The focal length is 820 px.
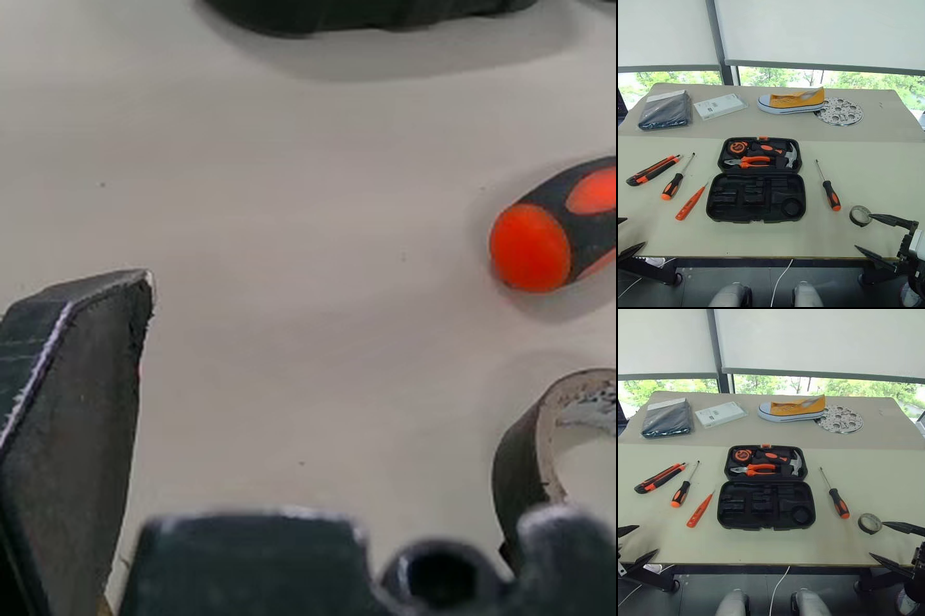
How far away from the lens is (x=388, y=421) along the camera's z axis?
0.16m

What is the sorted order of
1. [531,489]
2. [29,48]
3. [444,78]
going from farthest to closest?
[444,78] → [29,48] → [531,489]

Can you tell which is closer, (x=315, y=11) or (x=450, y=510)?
(x=450, y=510)

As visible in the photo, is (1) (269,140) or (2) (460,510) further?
(1) (269,140)

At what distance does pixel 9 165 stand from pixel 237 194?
0.05m

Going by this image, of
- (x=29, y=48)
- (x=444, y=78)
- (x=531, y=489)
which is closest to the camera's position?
(x=531, y=489)

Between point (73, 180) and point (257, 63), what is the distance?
0.07 m

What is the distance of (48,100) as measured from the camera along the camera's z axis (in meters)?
0.18

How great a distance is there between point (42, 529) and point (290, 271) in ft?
0.39

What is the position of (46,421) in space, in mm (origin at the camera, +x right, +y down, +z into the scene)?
(-21, 9, 67)

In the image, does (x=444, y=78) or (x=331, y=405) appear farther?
(x=444, y=78)

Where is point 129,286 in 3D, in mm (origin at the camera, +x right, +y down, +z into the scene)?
(-21, -3, 97)

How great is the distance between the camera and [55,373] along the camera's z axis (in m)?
0.07

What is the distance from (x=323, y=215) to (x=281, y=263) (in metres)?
0.02

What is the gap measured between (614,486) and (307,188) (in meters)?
0.10

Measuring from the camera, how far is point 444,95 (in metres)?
0.23

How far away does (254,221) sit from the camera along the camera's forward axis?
0.18 m

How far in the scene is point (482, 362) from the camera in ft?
0.59

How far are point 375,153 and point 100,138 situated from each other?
6.8 cm

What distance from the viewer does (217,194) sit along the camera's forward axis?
184 mm

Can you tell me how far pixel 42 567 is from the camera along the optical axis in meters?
0.06

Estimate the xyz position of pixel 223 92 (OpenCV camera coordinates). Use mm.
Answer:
(-21, -54, 204)

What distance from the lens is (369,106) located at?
218mm
